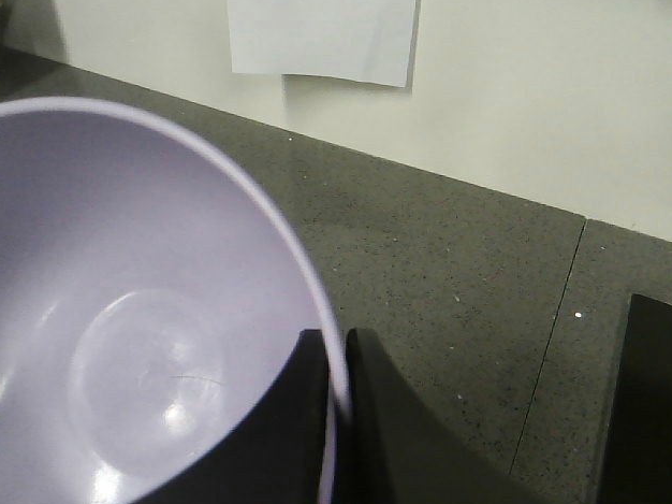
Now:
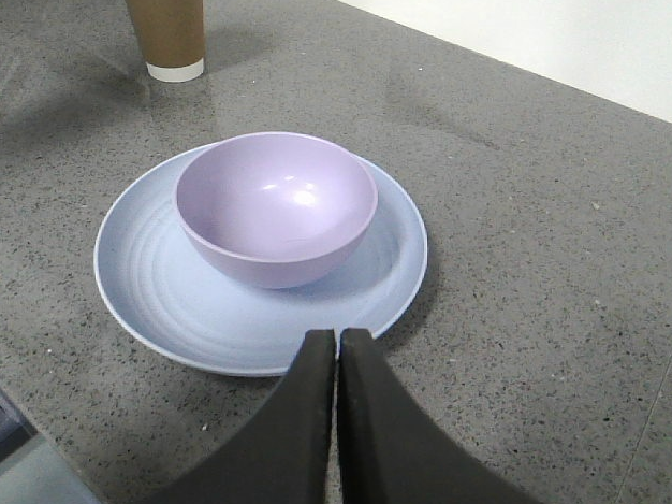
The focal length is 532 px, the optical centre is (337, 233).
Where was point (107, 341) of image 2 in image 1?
out of view
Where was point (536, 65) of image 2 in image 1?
[403, 159]
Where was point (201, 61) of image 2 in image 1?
hidden
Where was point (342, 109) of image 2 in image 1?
hidden
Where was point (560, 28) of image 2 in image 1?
[415, 131]
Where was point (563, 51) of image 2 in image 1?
[421, 148]
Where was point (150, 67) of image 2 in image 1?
hidden
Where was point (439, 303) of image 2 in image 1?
hidden
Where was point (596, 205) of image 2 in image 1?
[456, 298]
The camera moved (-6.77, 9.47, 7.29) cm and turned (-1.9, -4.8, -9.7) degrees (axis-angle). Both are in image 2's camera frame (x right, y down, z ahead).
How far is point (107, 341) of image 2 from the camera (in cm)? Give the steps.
Same point in image 1: out of view, so can't triangulate
Estimated depth ≈ 33.2 cm
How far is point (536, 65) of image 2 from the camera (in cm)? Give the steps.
Same point in image 1: (403, 159)
Lens distortion: small
With the camera's turn undone = (403, 159) rotated by (1.9, 4.8, 9.7) degrees = (462, 156)
Shift in y = 156 - 65 = 91 px
Pixels from centre = 156 - 233 = -77 px
Depth = (focal length × move down - pixels from centre × move ahead) / shift = (532 × 9.47 - (-77) × 7.29) / 91 = (5038.04 - (-561.33)) / 91 = 5599.37 / 91 = 61.5 cm
